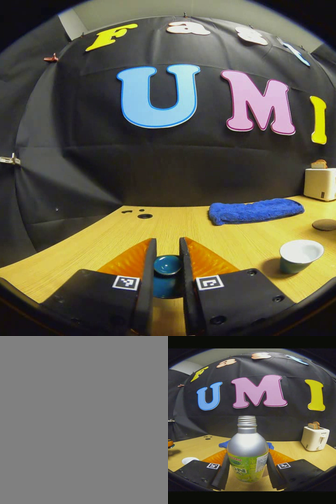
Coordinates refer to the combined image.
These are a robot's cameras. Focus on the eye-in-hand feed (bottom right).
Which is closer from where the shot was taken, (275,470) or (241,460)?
(275,470)

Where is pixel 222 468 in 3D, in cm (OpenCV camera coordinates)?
(-3.6, 7.0, 6.8)

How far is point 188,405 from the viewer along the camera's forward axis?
54.9 centimetres

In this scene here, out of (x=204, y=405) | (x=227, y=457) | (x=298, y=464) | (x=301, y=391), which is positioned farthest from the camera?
(x=204, y=405)

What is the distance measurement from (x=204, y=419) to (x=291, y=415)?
2.370ft

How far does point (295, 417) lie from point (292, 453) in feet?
0.915

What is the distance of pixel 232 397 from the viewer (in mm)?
519

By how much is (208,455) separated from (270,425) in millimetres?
476

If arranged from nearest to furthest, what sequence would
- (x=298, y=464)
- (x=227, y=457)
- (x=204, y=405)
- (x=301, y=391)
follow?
(x=298, y=464) < (x=227, y=457) < (x=301, y=391) < (x=204, y=405)

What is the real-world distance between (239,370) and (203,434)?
2.585ft

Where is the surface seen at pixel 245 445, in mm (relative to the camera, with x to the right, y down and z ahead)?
(-8, 39, 91)

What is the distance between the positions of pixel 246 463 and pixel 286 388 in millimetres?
533

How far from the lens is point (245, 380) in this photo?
0.468 meters

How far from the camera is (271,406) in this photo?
0.483 metres

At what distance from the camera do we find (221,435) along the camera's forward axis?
645 millimetres

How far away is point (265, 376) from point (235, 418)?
0.424m

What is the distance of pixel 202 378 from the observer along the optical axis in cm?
47.1

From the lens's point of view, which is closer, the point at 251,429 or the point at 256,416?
the point at 251,429

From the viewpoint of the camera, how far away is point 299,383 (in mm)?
397

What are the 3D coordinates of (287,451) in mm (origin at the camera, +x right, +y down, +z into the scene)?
(220, 218, 378)

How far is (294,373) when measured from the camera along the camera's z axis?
1.264ft

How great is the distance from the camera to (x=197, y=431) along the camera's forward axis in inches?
24.13
